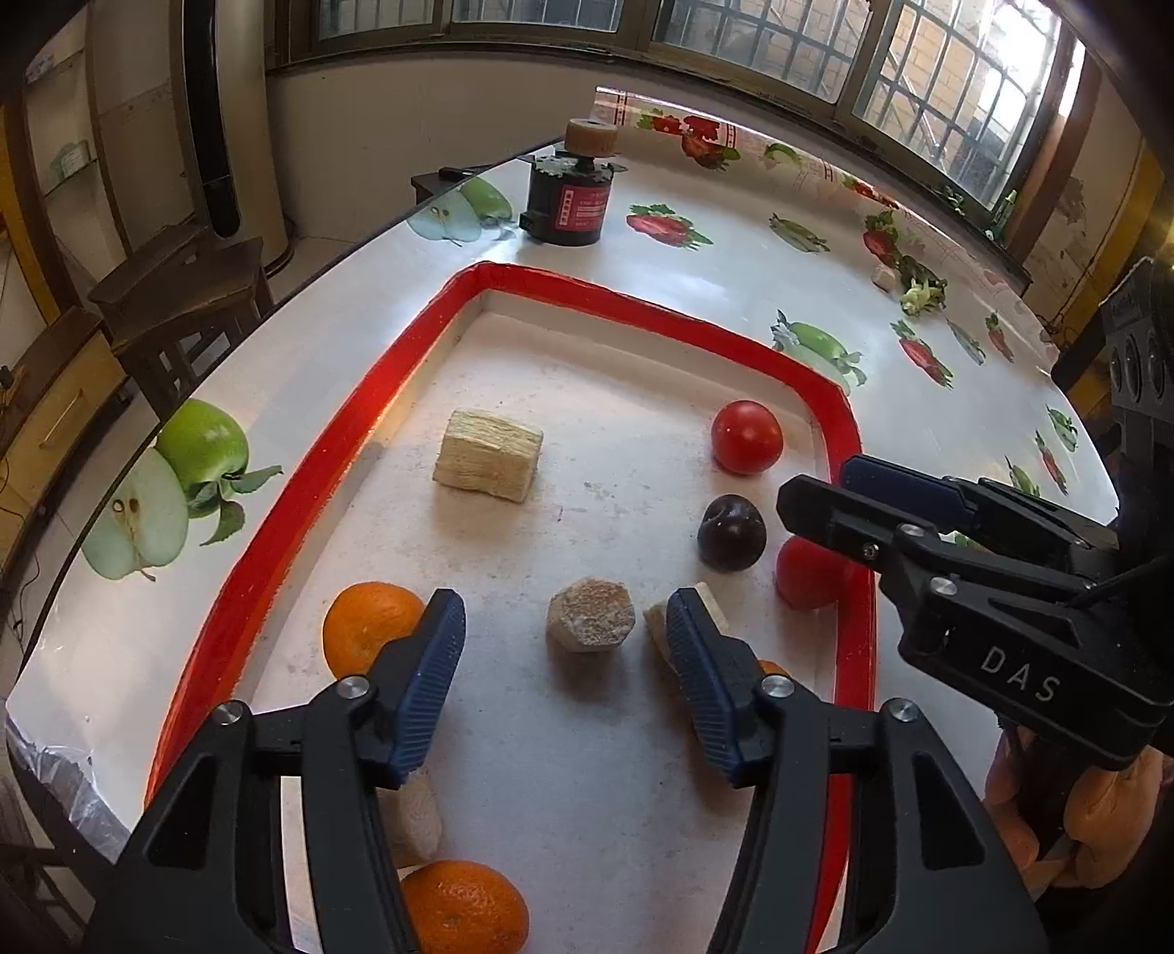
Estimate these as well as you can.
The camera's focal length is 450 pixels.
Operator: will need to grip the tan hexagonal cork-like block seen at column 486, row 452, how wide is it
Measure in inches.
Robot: 1.3 in
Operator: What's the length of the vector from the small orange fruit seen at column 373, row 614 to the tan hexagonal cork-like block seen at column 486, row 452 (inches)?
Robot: 2.6 in
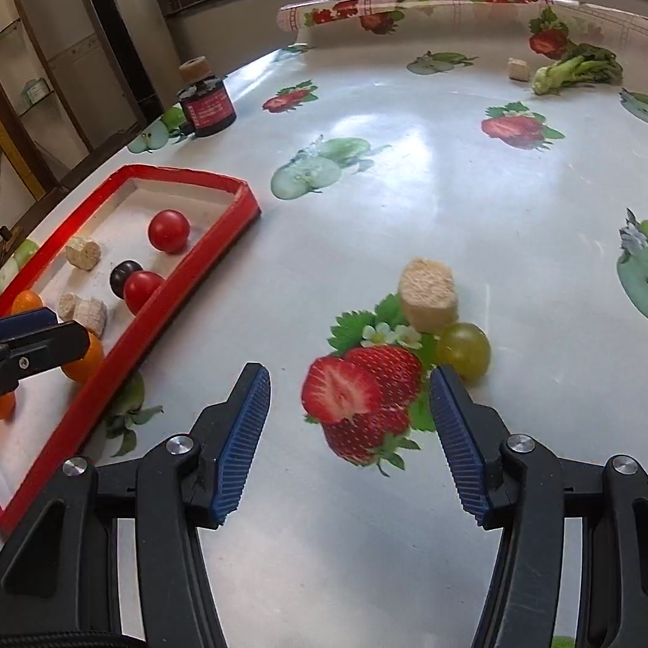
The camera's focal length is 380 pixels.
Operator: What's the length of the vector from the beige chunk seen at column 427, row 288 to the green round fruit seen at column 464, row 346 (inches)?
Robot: 1.2 in
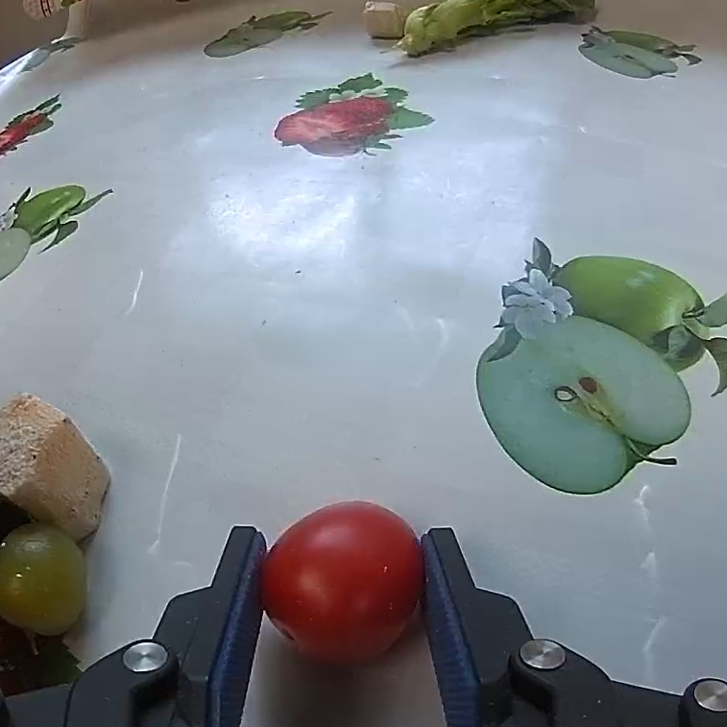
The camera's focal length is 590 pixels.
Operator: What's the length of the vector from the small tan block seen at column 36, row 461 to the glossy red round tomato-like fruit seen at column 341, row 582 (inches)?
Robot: 3.2 in
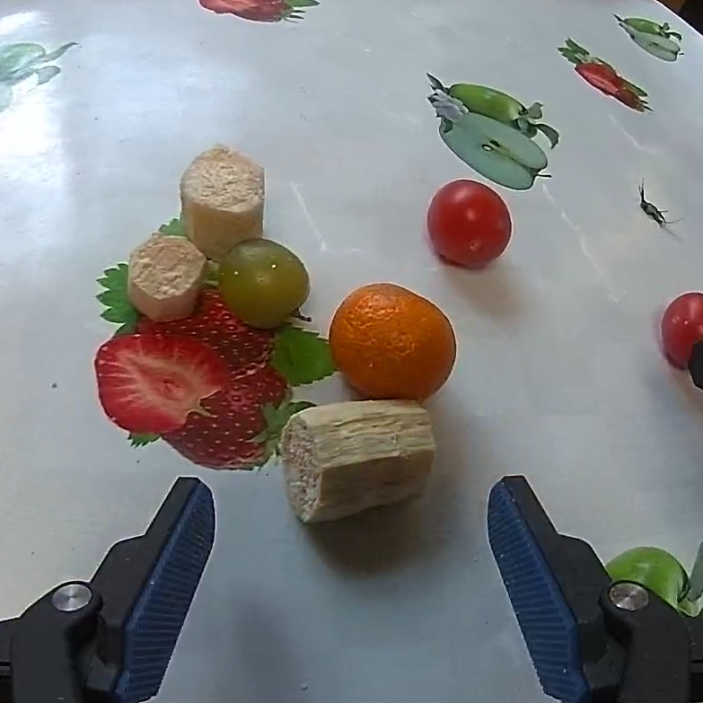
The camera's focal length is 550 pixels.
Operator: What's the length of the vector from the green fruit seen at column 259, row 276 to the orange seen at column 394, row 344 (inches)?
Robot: 1.7 in
